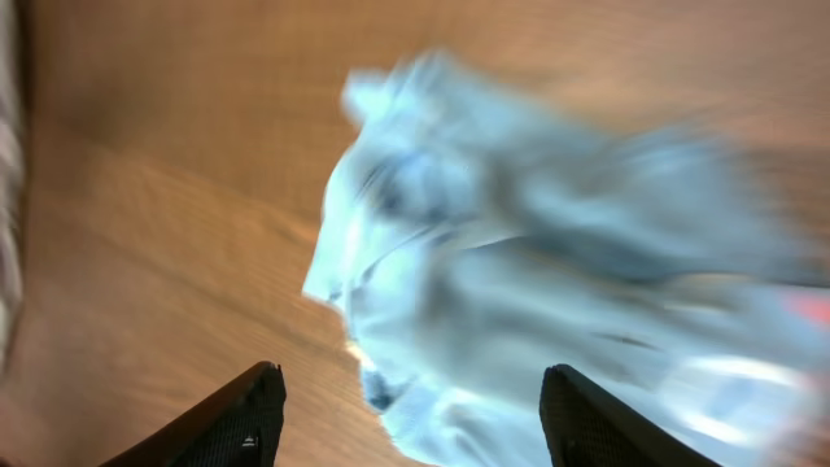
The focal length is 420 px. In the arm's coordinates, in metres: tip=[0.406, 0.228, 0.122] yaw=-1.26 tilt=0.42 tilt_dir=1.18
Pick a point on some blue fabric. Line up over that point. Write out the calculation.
Blue fabric: at (537, 244)
Spot straight below the gripper: (492, 262)
Offset right in the picture ≈ 0.021 m
Offset up in the picture ≈ 0.010 m
Picture right, in the arm's axes = (cos(yaw), sin(yaw)) = (cos(-1.26), sin(-1.26)) = (0.306, -0.952)
Picture up, in the arm's axes = (-sin(yaw), cos(yaw)) = (0.952, 0.306)
Move = offset right × picture right + offset up × picture up = 0.021 × (0.306, -0.952) + 0.010 × (0.952, 0.306) = (0.016, -0.017) m
Target = tip + move = (0.406, 0.228) + (0.016, -0.017) = (0.422, 0.211) m
Length of the move = √(0.016² + (-0.017)²) = 0.023 m
Lined up already (within 0.02 m)? 0.023 ≥ 0.02, so no
